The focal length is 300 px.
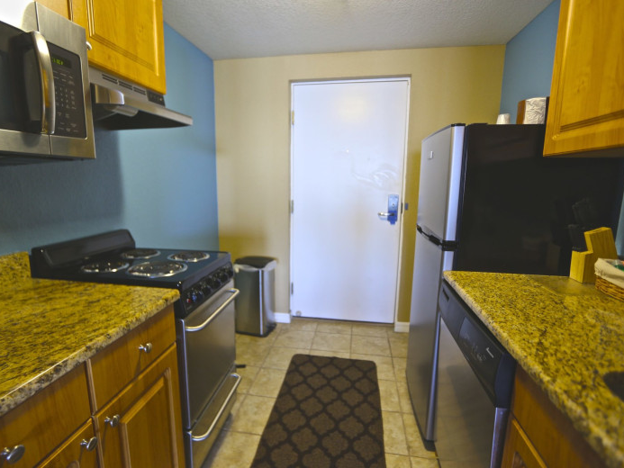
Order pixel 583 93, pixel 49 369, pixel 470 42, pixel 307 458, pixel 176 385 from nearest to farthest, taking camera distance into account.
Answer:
pixel 49 369 → pixel 583 93 → pixel 176 385 → pixel 307 458 → pixel 470 42

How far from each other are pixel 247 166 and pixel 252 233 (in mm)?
629

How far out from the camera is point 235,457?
150 centimetres

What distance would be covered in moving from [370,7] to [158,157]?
166 centimetres

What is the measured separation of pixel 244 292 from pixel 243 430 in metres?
1.12

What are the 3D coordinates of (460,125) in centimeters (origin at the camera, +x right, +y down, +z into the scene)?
(63, -46, 128)

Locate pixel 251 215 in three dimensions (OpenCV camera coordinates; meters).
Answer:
(-0.58, -0.18, 2.88)

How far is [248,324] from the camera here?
2.66m

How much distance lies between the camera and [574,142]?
39.6 inches

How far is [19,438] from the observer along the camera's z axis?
0.60 meters

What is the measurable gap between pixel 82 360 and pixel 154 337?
0.33 meters

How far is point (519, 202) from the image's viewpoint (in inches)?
50.9

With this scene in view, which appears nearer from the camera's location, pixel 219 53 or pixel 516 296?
pixel 516 296

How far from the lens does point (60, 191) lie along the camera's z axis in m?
1.35

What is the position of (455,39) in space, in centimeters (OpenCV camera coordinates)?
(107, -146, 225)

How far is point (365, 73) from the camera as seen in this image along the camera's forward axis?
2.52 metres

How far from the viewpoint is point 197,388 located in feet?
4.32

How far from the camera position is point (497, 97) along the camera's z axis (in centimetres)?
240

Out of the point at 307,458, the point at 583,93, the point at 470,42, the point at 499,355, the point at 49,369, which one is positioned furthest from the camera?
the point at 470,42

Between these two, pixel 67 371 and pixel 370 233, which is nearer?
pixel 67 371

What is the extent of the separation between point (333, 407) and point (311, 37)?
2566 millimetres

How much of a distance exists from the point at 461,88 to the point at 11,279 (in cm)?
299
